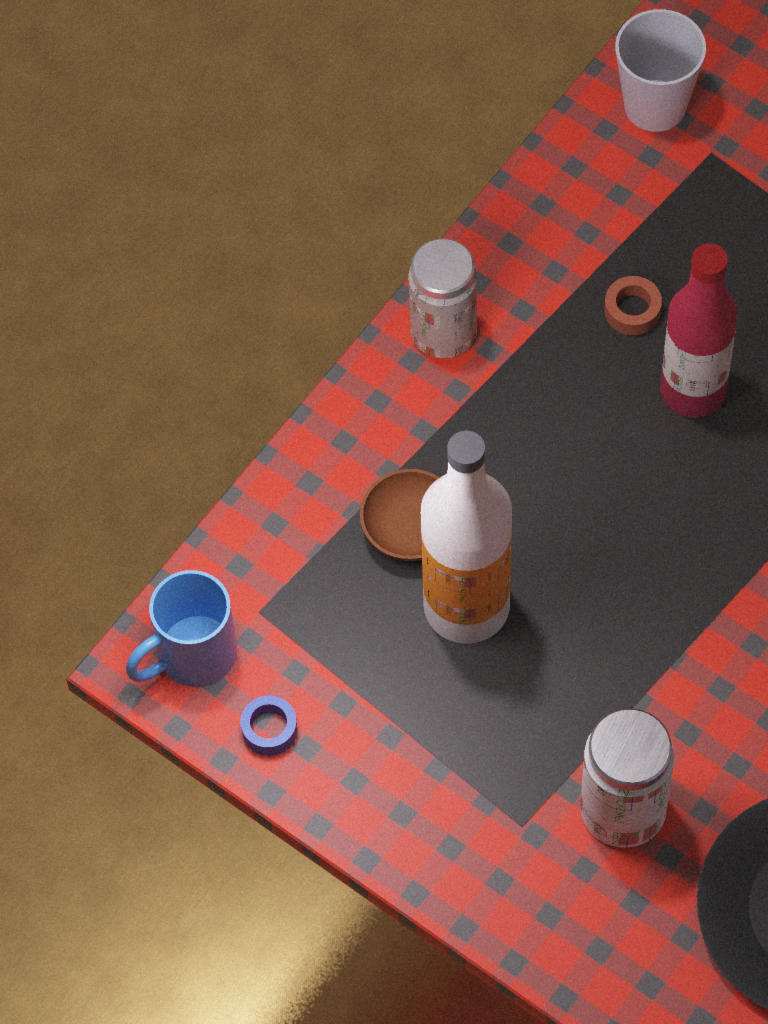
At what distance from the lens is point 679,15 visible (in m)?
3.07

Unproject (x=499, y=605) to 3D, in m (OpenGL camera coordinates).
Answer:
(0.100, -0.081, -2.856)

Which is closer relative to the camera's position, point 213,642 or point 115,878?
point 213,642

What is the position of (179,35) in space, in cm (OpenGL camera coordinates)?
(-26.4, 61.5, -427.5)

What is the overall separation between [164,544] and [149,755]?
27.1 centimetres

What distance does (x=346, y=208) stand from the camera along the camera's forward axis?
4.15 m

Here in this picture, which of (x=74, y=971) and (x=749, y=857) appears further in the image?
(x=74, y=971)

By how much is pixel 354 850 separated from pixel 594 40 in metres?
1.72

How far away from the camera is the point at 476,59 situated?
424.8 centimetres

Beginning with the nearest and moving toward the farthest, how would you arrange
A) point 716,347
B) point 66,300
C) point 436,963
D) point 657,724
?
1. point 657,724
2. point 716,347
3. point 436,963
4. point 66,300

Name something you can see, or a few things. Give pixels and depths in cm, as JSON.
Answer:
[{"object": "jar", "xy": [443, 298], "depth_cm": 292.6}]

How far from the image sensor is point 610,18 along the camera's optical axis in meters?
4.27

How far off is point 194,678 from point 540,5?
1663 millimetres

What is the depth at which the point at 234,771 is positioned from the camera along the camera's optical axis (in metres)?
2.85

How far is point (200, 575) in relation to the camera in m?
2.83

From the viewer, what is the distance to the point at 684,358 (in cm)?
290.1

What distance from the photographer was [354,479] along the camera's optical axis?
2973mm

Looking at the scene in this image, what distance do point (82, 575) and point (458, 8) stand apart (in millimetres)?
924
